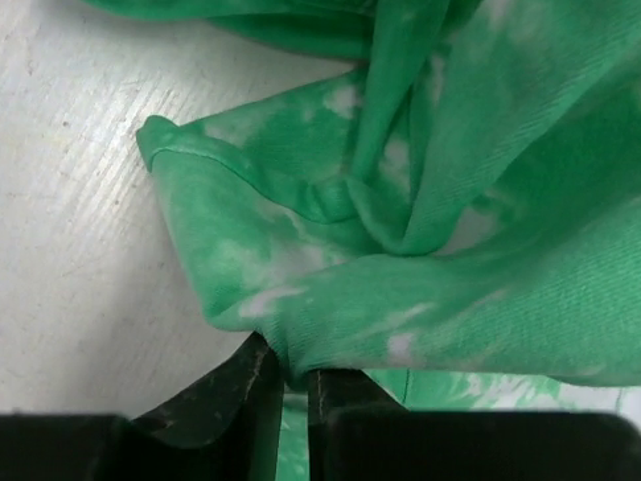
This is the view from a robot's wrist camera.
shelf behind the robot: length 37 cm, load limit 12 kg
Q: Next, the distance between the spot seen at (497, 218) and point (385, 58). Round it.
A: 0.07 metres
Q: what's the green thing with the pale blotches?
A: a piece of tie-dye style cloth, maybe a garment
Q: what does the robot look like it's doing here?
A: gripping and handling a piece of fabric
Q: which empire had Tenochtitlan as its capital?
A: the Aztec Empire
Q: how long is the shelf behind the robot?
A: 37 cm
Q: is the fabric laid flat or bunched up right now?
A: bunched up
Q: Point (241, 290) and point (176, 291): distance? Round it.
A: 0.06 metres
